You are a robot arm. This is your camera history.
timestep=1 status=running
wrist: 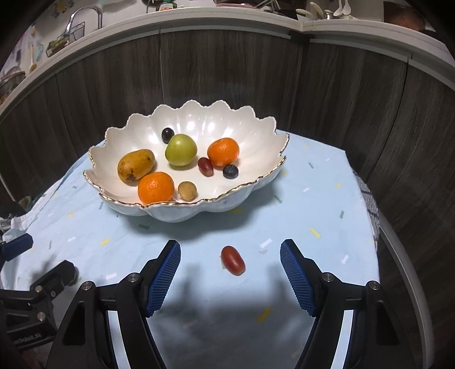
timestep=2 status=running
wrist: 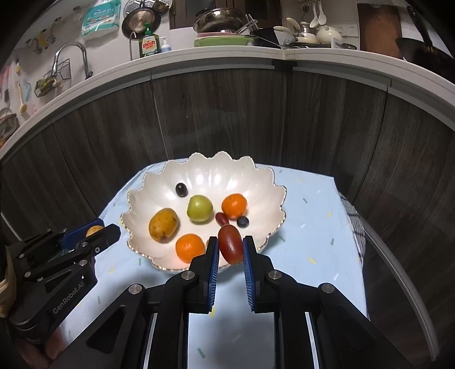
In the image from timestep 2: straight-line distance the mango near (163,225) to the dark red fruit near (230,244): 19.6cm
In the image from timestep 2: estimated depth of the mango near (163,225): 27.2cm
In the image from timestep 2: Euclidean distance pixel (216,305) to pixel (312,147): 49.7cm
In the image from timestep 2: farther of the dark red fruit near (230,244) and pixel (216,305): pixel (216,305)
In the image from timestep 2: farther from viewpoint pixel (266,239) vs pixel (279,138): pixel (279,138)
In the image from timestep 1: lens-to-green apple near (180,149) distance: 23.1cm
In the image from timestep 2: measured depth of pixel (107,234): 12.9cm
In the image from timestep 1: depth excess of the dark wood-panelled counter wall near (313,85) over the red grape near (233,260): 25.6cm
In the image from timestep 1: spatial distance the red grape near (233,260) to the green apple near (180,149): 16.2cm
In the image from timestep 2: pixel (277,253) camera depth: 26.6cm
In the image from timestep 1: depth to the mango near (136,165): 21.1cm
